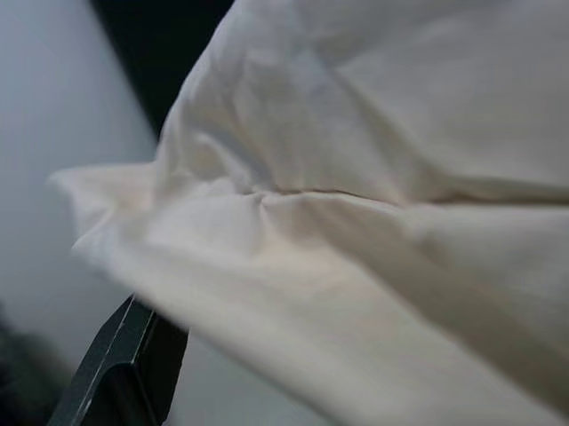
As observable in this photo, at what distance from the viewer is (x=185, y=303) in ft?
0.253

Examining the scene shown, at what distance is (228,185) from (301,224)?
51 mm

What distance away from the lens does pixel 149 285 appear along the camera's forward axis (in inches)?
3.09

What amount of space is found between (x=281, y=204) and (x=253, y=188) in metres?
0.033

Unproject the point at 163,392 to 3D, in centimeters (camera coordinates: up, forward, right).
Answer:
(-3.8, 7.5, -2.6)

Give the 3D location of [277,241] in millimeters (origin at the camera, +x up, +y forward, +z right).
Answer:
(-8, 94, -3)

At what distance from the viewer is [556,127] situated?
85mm

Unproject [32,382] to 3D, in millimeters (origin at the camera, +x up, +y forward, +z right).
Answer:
(-372, 789, -557)

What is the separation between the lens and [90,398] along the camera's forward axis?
62 millimetres

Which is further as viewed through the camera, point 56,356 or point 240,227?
point 56,356

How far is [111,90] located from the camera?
0.763 m

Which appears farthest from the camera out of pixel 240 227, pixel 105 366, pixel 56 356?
pixel 56 356

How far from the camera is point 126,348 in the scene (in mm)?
70

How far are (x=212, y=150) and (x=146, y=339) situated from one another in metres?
0.081

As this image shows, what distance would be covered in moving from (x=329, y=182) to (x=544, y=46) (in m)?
0.060

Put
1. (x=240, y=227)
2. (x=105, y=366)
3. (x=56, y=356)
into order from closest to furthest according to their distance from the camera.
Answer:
1. (x=105, y=366)
2. (x=240, y=227)
3. (x=56, y=356)

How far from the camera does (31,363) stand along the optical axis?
788 millimetres

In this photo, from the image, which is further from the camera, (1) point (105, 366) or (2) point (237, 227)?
(2) point (237, 227)

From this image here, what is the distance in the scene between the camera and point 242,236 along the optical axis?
0.321 feet

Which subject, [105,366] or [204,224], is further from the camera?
[204,224]

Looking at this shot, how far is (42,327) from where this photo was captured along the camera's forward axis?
783 mm
